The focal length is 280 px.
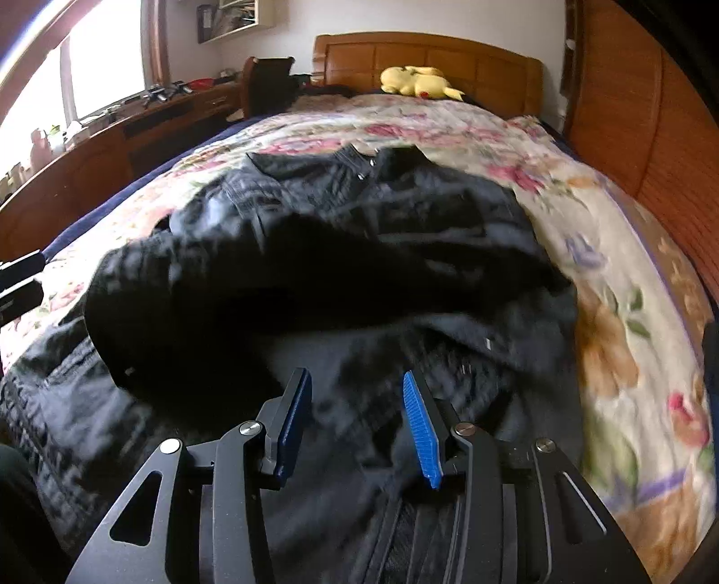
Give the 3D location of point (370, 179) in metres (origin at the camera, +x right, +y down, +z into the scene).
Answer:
(0.019, -0.194, 0.389)

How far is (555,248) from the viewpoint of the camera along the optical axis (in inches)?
11.61

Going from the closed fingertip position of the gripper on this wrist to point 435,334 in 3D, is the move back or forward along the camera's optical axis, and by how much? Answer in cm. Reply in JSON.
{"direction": "forward", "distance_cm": 4.0}

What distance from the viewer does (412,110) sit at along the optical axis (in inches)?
40.65

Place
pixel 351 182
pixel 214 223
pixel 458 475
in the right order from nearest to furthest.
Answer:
pixel 458 475 → pixel 214 223 → pixel 351 182

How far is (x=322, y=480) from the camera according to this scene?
0.117 metres

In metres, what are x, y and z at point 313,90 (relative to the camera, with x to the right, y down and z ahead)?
(-0.257, -1.255, 1.226)

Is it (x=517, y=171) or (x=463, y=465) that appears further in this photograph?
(x=517, y=171)

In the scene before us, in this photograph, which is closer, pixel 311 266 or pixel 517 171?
pixel 311 266

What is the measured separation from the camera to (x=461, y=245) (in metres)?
0.202

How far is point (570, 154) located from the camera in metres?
0.746

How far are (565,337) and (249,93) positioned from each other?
54.92 inches

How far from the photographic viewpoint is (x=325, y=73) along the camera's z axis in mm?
1261

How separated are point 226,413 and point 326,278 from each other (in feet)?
0.351

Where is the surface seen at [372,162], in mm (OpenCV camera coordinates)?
(23, -239, 414)

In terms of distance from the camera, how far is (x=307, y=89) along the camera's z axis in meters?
1.234

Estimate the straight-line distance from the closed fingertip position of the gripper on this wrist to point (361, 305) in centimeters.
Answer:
6.6

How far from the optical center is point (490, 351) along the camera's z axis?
15.5cm

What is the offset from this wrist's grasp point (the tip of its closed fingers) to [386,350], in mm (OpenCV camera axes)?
(15, -11, 31)

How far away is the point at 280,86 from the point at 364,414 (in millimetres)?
1608

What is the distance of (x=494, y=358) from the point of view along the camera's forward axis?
6.20 inches

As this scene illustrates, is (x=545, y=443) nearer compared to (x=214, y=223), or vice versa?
(x=545, y=443)

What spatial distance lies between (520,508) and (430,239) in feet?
0.613

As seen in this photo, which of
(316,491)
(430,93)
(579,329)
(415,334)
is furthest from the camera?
(430,93)

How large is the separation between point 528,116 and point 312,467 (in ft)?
5.541

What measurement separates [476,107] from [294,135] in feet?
3.128

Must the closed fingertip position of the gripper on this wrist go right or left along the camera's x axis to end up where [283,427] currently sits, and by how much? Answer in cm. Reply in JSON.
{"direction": "left", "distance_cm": 2.4}
